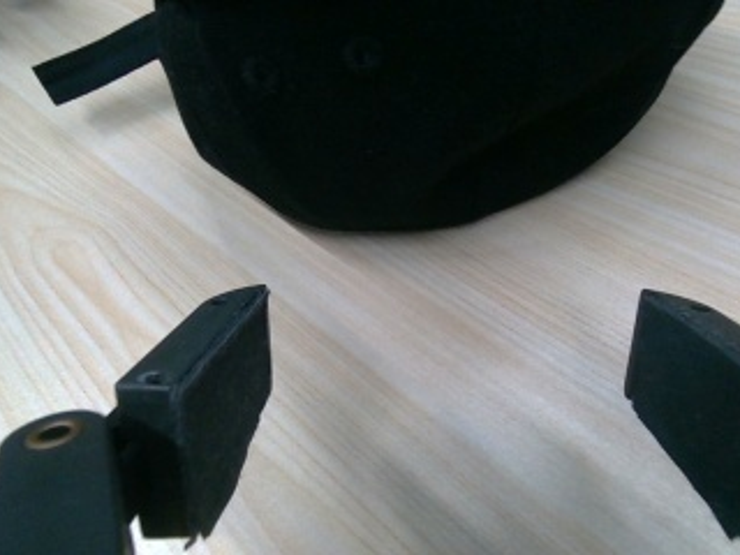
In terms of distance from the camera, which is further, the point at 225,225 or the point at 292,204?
the point at 225,225

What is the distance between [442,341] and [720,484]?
3.05 inches

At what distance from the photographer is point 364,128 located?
0.431 ft

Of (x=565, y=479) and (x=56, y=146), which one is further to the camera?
(x=56, y=146)

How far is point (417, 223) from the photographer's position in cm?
16.0

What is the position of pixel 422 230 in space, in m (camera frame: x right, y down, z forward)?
(0.017, -0.016, 0.164)

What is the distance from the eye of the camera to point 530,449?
0.118 m

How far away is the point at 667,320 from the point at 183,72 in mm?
122

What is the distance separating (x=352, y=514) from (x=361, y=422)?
2.2cm

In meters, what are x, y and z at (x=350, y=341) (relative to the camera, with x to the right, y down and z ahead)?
(-0.005, 0.018, 0.145)

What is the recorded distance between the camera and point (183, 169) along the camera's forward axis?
0.669ft

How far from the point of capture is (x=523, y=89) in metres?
0.130

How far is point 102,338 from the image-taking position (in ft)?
0.525

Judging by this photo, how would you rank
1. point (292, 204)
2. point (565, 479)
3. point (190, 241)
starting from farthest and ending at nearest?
1. point (190, 241)
2. point (292, 204)
3. point (565, 479)

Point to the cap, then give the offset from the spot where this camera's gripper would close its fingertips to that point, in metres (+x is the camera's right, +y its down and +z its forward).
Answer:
(431,105), offset (0.000, -0.051, 0.017)

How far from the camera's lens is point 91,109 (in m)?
0.241

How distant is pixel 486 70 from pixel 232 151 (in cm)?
7.2

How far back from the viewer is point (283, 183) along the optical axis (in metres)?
0.147
